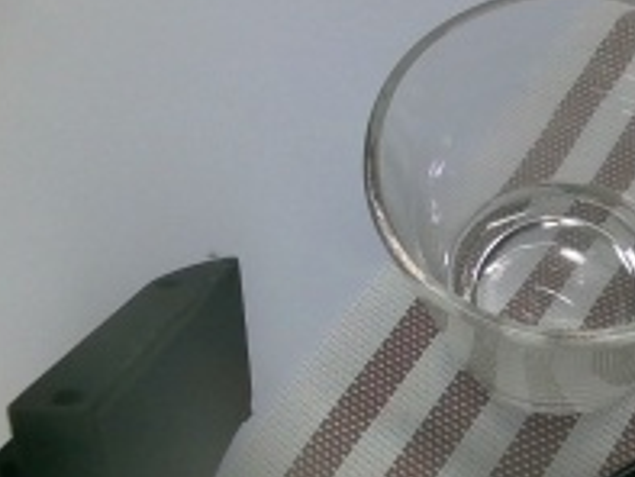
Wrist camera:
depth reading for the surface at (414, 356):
197mm
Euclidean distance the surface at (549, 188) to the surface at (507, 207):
14mm
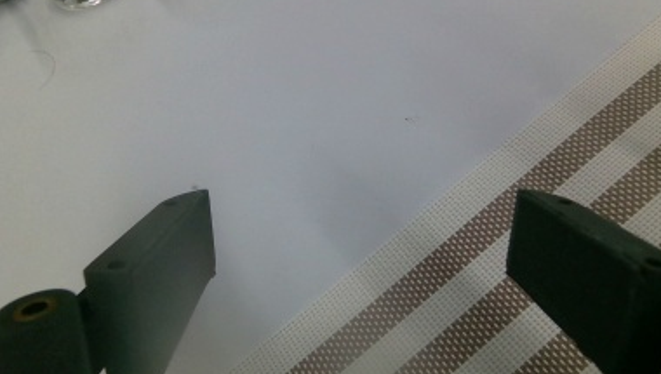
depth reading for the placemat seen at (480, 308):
133mm
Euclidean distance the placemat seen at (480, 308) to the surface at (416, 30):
129mm
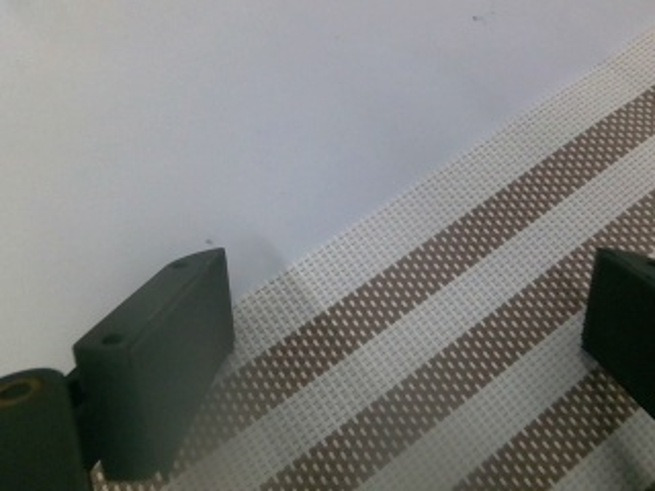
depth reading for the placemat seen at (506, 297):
102mm
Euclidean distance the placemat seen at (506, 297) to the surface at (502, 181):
32mm
